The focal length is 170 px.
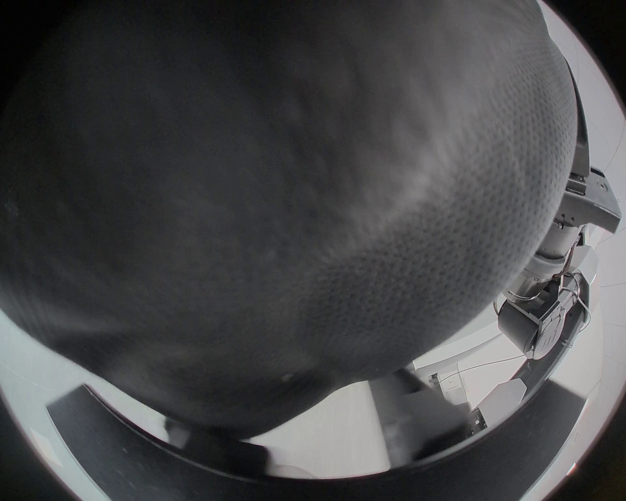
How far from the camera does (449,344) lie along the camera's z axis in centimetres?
107.9
